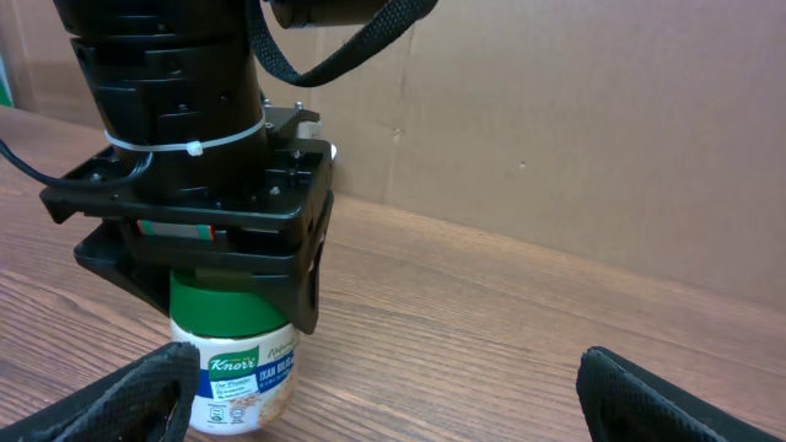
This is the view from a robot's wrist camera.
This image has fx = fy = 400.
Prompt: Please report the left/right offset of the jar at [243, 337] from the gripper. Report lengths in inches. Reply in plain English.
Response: Compared with the fingertips, the jar at [243, 337] sits off to the side by 2.7 inches left.

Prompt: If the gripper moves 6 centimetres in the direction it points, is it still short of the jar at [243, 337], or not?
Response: yes

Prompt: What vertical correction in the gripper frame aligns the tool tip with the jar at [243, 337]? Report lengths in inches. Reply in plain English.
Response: The TCP, moving up or down in the tool frame to center on the jar at [243, 337], needs to go 2.2 inches down.

